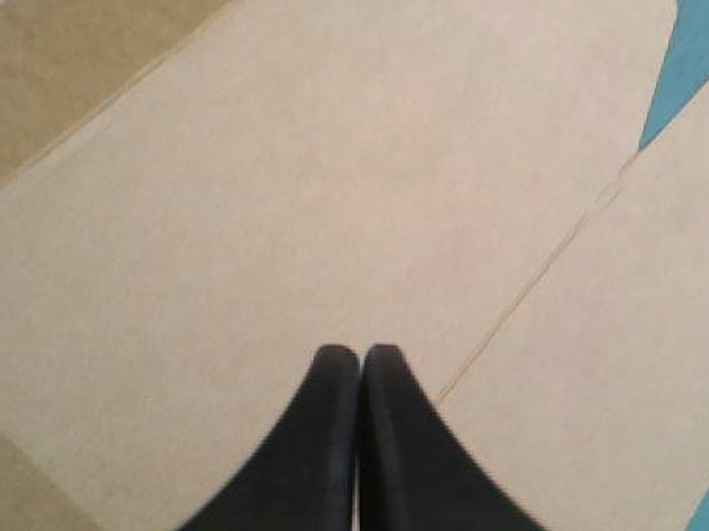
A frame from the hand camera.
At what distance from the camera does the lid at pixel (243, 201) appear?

Roughly 0.336 m

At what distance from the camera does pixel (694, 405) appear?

Roughly 0.331 m

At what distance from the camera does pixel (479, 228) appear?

Roughly 0.346 m

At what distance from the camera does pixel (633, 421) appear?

Roughly 0.325 m

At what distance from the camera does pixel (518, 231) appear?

Roughly 0.348 m

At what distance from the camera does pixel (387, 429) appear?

Roughly 0.094 m

